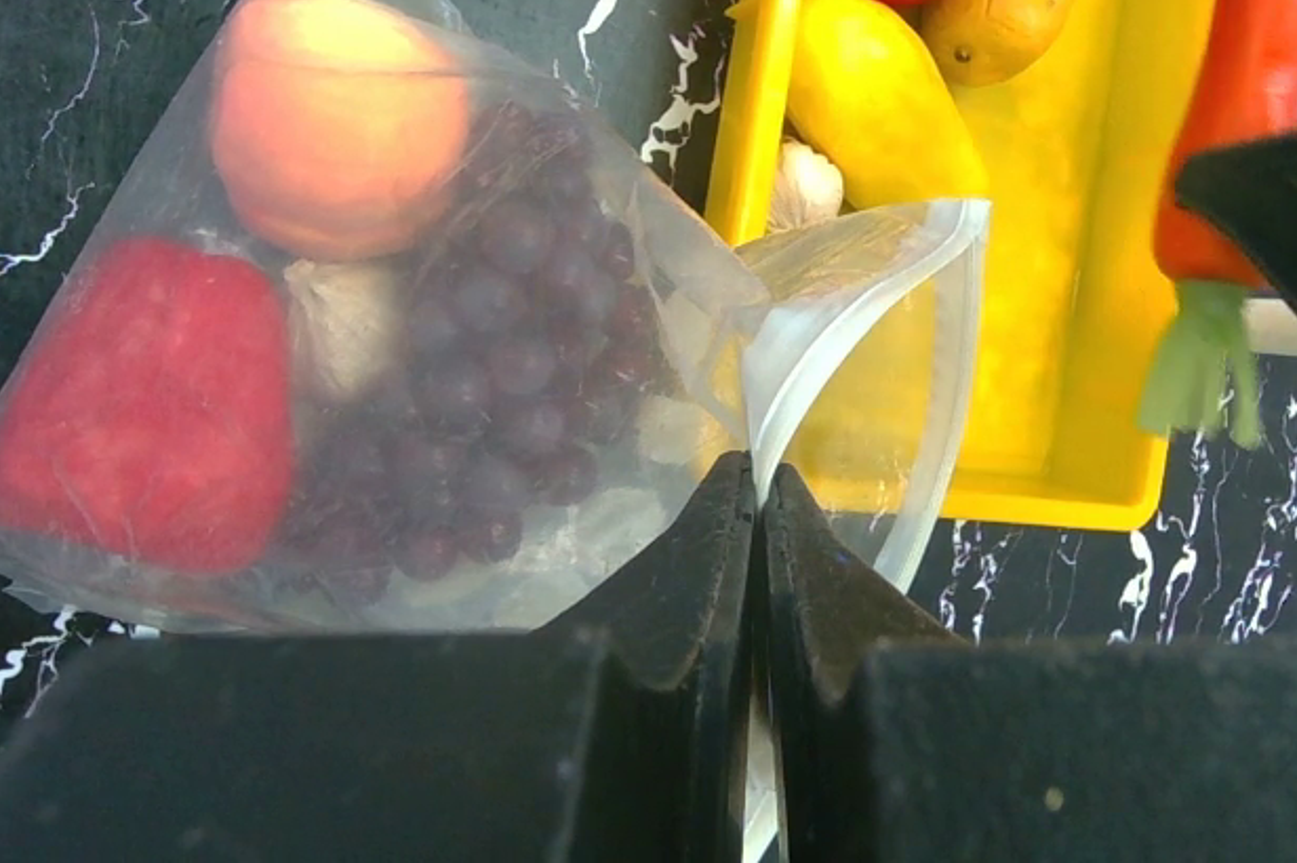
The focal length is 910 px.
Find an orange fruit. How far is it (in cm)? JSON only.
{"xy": [337, 95], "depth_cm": 25.6}
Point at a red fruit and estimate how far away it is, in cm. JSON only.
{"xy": [140, 457], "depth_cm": 23.7}
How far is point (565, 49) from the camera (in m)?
0.344
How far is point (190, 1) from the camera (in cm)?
28.4
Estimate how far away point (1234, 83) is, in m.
0.267
